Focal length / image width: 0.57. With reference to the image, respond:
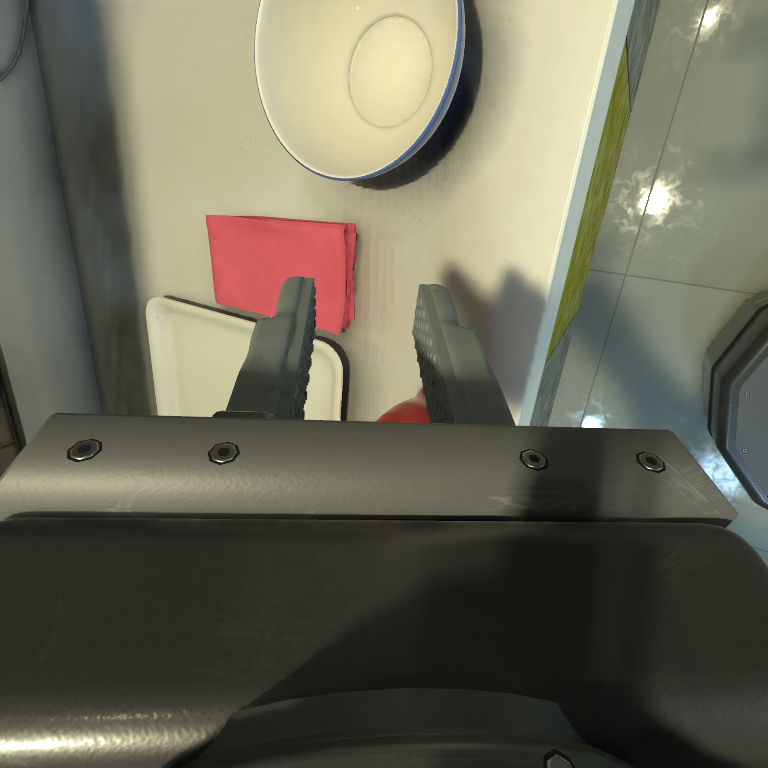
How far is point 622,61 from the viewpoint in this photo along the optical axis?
53.7 cm

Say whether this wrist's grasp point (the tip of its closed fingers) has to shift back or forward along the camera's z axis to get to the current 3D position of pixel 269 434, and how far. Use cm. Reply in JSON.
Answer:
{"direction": "back", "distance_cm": 8.7}

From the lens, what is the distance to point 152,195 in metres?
0.493

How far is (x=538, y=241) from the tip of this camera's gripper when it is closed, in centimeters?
21.7

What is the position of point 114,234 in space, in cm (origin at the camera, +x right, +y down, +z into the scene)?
(-32.6, -18.1, 54.3)

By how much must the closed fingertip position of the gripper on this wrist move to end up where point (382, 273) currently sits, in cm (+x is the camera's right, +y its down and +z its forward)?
(0.5, -6.9, 23.1)

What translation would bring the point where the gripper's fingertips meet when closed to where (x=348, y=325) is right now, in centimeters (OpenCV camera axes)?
(-2.7, -2.7, 26.2)

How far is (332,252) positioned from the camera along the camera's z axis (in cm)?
40.0

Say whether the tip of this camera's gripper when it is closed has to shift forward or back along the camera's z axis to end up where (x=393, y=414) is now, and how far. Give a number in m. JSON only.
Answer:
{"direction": "forward", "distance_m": 0.122}

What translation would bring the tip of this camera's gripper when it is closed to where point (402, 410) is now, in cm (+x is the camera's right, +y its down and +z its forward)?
(1.8, 4.5, 12.7)

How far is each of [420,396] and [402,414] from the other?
0.151 feet

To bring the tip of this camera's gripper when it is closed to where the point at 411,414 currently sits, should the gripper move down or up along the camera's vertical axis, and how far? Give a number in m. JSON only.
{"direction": "down", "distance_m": 0.047}

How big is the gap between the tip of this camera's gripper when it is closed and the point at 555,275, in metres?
0.232

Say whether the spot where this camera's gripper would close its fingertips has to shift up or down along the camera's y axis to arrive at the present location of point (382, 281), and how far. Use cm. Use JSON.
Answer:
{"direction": "up", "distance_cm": 6.2}

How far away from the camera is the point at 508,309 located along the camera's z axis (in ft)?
1.154

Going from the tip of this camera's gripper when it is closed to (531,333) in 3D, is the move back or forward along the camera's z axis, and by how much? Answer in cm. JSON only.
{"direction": "forward", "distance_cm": 18.8}

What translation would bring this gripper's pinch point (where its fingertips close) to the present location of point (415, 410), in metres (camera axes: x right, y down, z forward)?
(0.027, 0.045, 0.129)

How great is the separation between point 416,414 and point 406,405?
0.042 feet

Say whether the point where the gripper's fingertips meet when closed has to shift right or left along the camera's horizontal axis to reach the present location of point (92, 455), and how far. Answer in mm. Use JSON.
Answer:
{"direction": "left", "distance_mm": 38}
